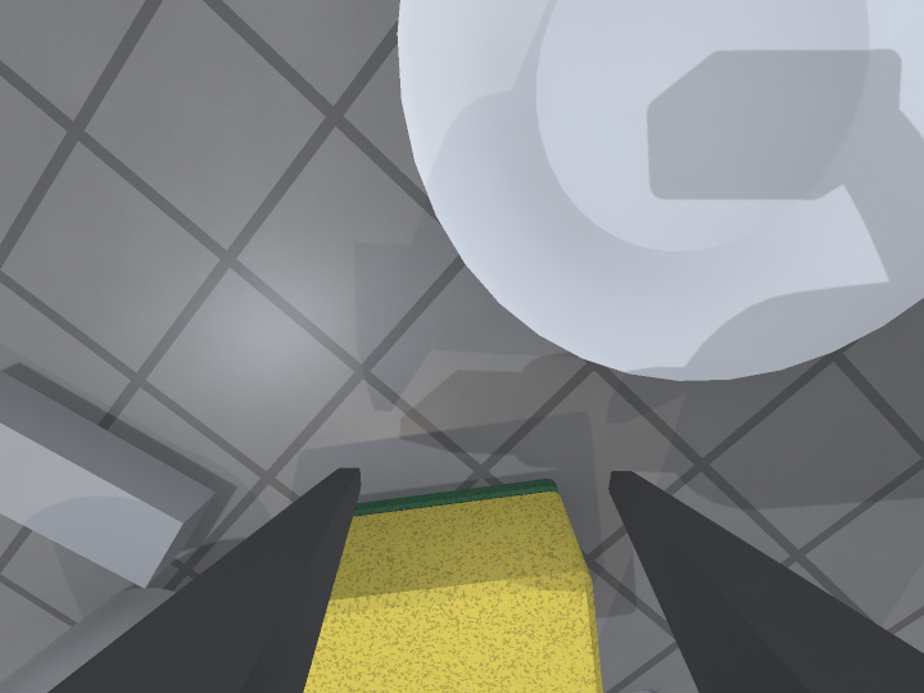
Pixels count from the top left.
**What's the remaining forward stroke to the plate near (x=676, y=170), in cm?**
2.0 centimeters

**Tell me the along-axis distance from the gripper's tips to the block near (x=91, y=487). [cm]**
0.9 centimeters

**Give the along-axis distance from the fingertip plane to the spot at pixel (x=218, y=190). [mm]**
29 millimeters

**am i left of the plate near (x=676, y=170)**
yes

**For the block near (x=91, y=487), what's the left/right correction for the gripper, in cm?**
left: 11.5 centimeters

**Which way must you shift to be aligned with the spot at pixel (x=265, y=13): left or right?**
left

